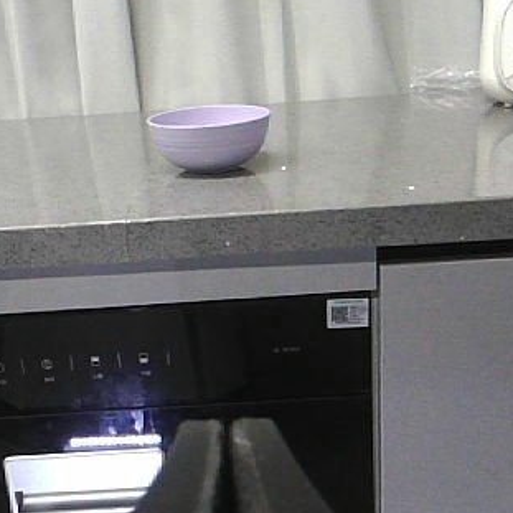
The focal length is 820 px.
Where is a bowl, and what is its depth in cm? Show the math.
Position in the image: (216, 137)
Edge pixels: (155, 142), (263, 136)
Apparent size = sqrt((263 - 155)^2 + (142 - 136)^2) = 108 px
Real size ≈ 11.4 cm
Distance from the camera = focal length * real size / apparent size = 820 * 11.4 / 108 = 86.6 cm
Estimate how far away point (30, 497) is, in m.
0.862
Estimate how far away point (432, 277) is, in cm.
76.2
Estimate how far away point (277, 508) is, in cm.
9.1
